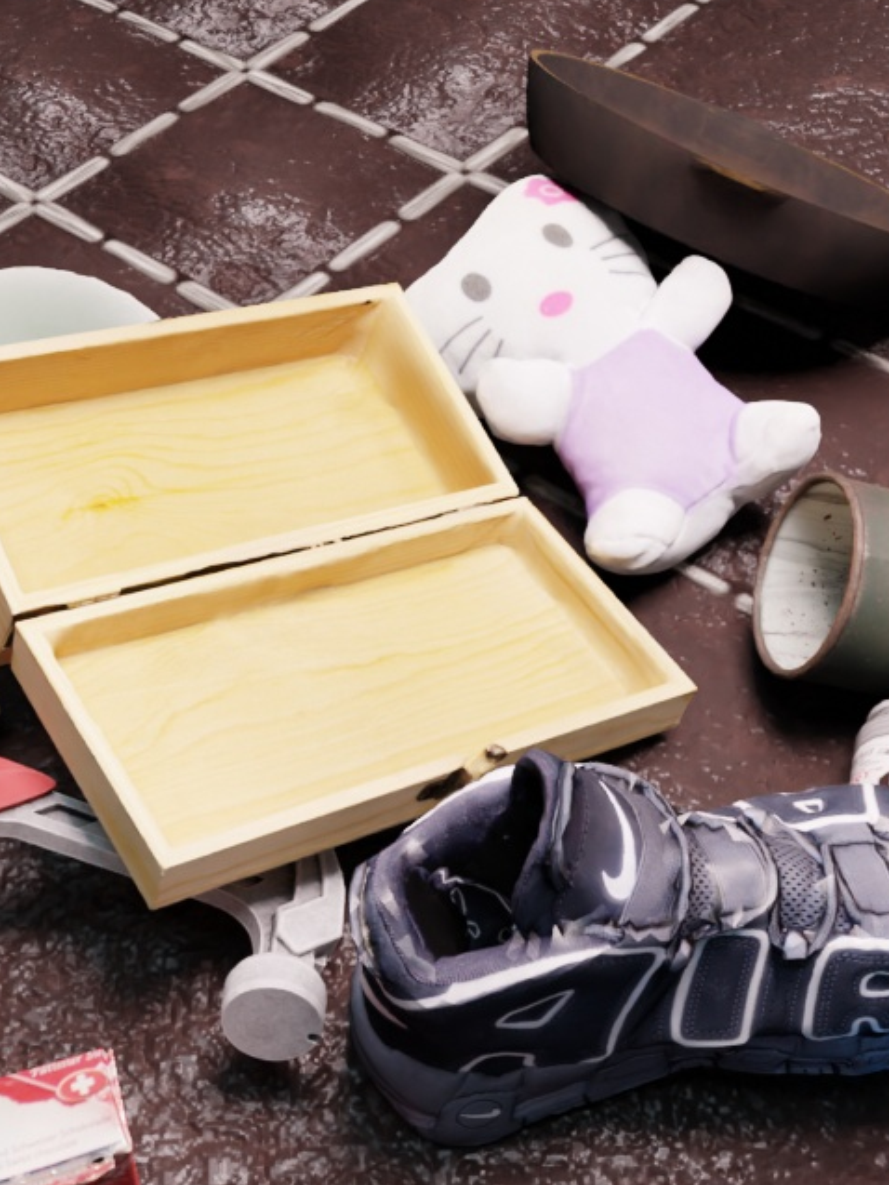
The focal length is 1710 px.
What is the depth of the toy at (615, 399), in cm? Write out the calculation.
Endpoints: (492, 200), (733, 515)
Real span ≈ 18.5 cm
Span in the image = √((733 - 492)² + (515 - 200)²) = 397 px
Distance from the camera = focal length × real span / span in the image = 1710 × 18.5 / 397 = 79.7 cm
